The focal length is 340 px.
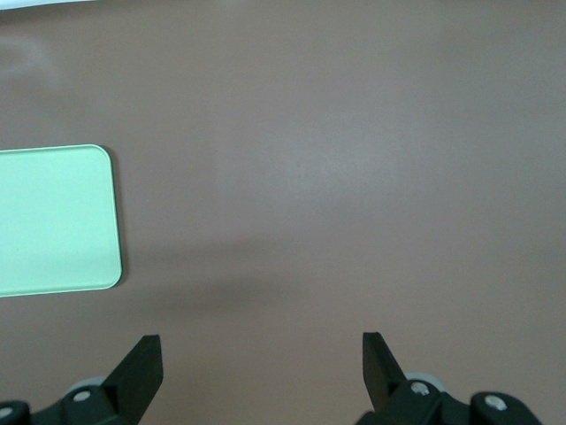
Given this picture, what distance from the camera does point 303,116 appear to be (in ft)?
2.036

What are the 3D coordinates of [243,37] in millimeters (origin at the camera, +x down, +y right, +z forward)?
(-316, -75, 611)

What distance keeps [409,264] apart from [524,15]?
495 millimetres

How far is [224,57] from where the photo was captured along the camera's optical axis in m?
0.613

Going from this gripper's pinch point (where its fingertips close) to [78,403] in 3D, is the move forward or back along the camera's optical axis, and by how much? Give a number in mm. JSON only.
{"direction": "back", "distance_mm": 65}

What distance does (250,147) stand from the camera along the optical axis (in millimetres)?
623

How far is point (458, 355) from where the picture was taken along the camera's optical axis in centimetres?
64.8

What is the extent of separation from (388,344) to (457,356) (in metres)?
0.136

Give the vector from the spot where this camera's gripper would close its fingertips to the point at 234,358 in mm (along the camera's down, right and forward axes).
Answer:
(212, -84, 480)

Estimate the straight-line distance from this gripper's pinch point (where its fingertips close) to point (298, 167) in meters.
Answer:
0.485

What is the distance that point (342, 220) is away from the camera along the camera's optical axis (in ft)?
2.074

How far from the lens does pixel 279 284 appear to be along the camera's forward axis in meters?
0.637

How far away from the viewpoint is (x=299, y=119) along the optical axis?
621 millimetres

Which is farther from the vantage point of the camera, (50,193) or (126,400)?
(50,193)

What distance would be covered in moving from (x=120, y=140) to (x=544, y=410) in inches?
37.39

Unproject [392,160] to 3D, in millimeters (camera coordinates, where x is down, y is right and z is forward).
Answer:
(-98, 196, 627)

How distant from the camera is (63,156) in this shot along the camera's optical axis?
2.026 ft

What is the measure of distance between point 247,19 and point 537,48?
529 mm

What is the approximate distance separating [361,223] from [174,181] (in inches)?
13.81

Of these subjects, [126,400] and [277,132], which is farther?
[277,132]

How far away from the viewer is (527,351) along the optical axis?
2.131 feet

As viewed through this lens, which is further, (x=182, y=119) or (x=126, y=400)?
(x=182, y=119)

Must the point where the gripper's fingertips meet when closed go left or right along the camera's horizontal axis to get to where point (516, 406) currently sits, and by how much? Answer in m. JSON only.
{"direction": "right", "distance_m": 0.074}

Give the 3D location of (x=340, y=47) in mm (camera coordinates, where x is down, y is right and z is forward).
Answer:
(-300, 99, 614)

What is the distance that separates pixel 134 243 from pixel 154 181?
119 mm
